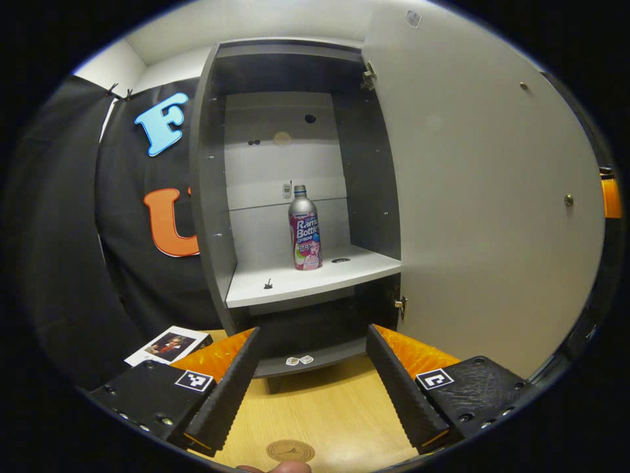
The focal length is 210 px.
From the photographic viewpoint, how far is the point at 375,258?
0.450 meters

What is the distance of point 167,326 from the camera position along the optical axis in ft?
2.152

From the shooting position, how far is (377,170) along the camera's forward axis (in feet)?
1.418

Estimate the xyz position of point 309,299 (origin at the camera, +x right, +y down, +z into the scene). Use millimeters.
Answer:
(-18, 222, 627)

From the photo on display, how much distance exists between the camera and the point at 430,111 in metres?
0.242

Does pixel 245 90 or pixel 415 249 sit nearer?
pixel 415 249

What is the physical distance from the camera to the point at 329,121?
59.0cm

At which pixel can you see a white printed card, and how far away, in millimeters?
(167, 345), 406 millimeters

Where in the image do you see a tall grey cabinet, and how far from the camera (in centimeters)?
(209, 198), 31.3 centimeters

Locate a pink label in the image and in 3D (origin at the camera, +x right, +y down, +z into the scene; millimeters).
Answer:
(304, 229), at (-22, -16, 421)

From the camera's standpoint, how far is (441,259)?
0.970 feet

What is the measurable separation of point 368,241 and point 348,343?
0.289 metres

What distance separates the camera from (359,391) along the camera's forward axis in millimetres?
364

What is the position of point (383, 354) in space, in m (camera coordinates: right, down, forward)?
(0.042, 0.082, 0.105)

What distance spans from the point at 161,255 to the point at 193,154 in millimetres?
604

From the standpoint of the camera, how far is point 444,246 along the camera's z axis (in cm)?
28.7

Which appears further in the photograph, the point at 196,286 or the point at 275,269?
the point at 196,286

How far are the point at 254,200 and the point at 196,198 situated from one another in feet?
0.951

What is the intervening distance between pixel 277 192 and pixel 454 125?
46.5cm

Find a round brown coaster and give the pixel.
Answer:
(290, 450)

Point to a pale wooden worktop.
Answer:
[320, 408]

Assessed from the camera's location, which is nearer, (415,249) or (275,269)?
(415,249)
